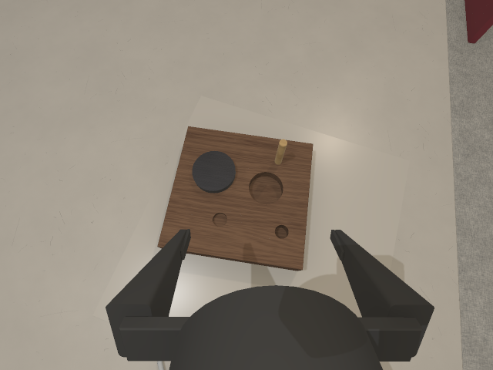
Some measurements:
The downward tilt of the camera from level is 71°.
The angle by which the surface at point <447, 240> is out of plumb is 90°.
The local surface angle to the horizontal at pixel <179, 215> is 0°.
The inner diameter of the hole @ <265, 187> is 4cm.
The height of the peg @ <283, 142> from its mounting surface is 5cm.
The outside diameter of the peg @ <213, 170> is 5cm.
